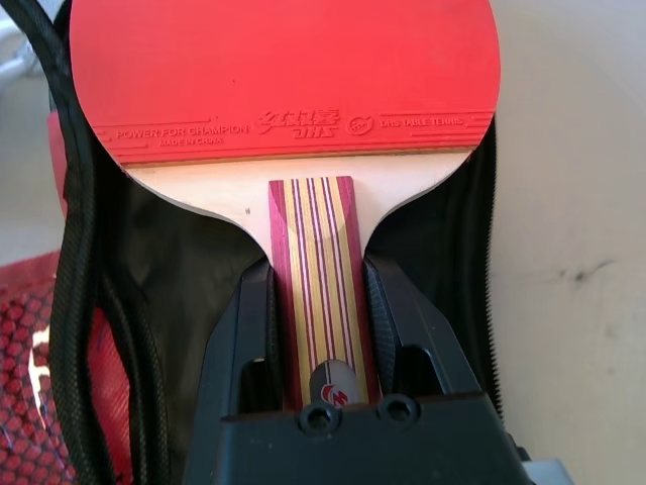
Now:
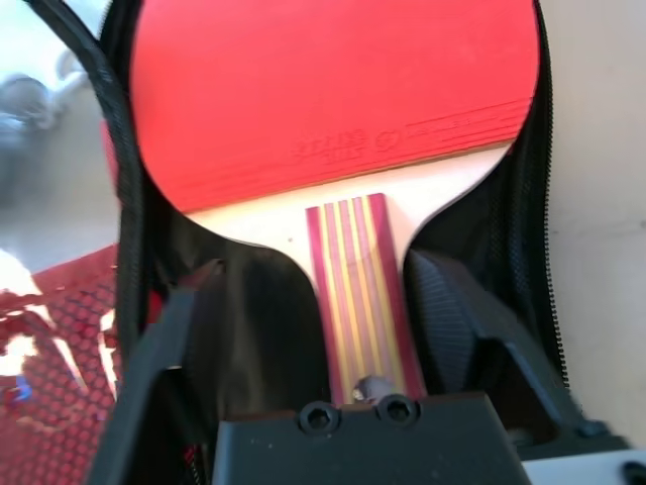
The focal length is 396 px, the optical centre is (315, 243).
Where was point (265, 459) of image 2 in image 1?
on the gripper
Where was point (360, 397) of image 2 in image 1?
hidden
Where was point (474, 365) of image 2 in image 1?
on the gripper
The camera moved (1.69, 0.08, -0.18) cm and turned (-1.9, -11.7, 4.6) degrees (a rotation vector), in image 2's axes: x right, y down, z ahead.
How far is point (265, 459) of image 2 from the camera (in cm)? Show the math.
Same point in image 1: it moves with the camera, so can't triangulate
Depth by eye ≈ 5.7 cm
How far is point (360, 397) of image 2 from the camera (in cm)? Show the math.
Same point in image 1: hidden, so can't triangulate
Depth by eye ≈ 11.5 cm
